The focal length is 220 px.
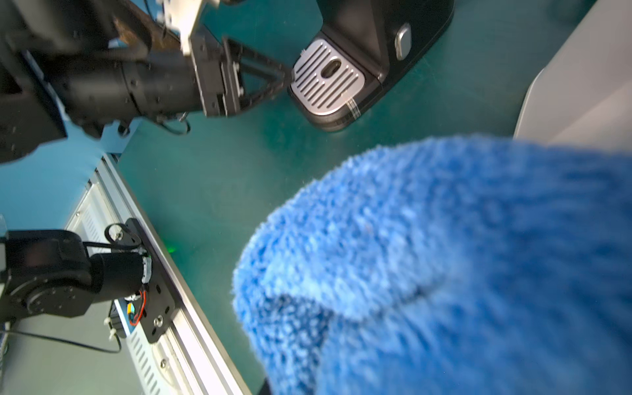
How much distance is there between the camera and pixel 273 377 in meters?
0.063

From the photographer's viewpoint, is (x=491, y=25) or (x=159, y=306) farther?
(x=159, y=306)

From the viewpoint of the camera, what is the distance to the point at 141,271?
33.1 cm

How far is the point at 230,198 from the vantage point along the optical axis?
32.1 cm

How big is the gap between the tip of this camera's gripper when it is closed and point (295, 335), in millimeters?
38

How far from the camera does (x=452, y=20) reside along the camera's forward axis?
0.245m

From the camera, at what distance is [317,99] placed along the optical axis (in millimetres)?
264

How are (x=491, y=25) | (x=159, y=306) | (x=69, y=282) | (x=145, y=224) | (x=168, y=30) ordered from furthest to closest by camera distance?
(x=145, y=224)
(x=159, y=306)
(x=69, y=282)
(x=491, y=25)
(x=168, y=30)

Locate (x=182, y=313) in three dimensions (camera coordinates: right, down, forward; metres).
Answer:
(-0.184, 0.159, 0.309)

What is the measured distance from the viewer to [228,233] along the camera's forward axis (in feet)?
1.013

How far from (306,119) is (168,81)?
155 millimetres

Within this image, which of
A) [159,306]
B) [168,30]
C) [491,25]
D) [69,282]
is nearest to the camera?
[168,30]

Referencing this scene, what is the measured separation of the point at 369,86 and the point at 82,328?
0.610 meters

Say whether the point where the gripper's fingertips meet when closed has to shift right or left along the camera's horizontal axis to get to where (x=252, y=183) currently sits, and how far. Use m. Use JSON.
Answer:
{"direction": "left", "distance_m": 0.087}

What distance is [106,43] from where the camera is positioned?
0.173 m

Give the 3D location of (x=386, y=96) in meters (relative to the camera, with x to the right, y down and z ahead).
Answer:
(0.084, -0.102, 0.256)

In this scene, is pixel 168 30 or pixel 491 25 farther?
pixel 491 25

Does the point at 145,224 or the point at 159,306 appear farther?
the point at 145,224

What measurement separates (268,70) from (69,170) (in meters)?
0.554

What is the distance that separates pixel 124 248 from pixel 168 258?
0.065 metres

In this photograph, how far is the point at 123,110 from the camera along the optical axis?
7.78 inches

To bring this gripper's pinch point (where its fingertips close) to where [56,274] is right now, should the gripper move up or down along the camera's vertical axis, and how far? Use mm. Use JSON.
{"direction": "down", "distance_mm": 35}

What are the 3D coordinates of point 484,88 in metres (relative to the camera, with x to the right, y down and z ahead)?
(0.167, -0.094, 0.217)

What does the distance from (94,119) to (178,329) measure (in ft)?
0.857

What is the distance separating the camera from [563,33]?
0.201m

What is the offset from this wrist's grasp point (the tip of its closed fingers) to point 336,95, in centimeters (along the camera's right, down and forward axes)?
(2.5, -15.4, 16.0)

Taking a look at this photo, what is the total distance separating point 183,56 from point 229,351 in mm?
302
